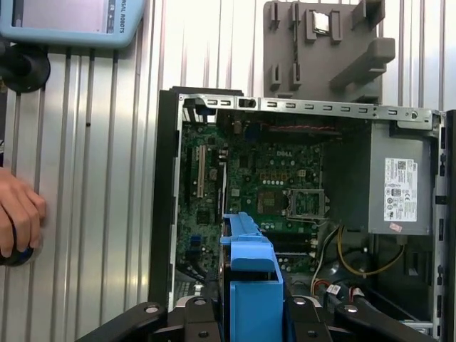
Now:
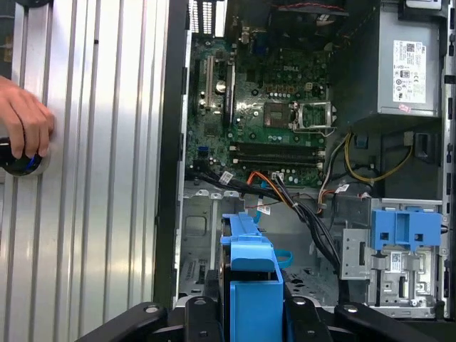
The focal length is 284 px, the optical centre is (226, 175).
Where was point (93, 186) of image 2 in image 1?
[86, 273]
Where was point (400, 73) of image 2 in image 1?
[391, 192]
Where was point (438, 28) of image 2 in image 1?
[430, 145]
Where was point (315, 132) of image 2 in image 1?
[308, 221]
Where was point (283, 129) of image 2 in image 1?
[276, 216]
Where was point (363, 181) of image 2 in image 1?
[355, 274]
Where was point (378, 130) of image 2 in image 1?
hidden
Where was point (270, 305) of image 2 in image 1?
moved
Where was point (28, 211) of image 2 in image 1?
[20, 299]
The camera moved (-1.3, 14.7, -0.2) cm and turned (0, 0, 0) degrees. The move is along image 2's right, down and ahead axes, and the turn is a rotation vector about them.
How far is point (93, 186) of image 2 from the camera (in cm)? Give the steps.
Match in image 1: (86, 273)
Lens distortion: small
Without the rotation = (86, 273) rotated by (0, 0, 0) degrees = (86, 273)
Parallax in y = 273 - 186 = 87 px
Pixels from centre = 273 - 175 = 98 px
Depth = (focal length · move down - pixels from centre · move ahead) / parallax = (284 · 14.7 - 98 · (-0.2)) / 87 = (4174.8 - (-19.6)) / 87 = 4194.4 / 87 = 48.2 cm
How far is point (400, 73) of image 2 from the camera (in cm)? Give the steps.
Match in image 1: (391, 192)
Lens distortion: small
Without the rotation = (391, 192) rotated by (0, 0, 0) degrees = (391, 192)
Parallax in y = 192 - 73 = 119 px
Pixels from centre = 192 - 175 = 17 px
Depth = (focal length · move down - pixels from centre · move ahead) / parallax = (284 · 14.7 - 17 · (-0.2)) / 119 = (4174.8 - (-3.4)) / 119 = 4178.2 / 119 = 35.1 cm
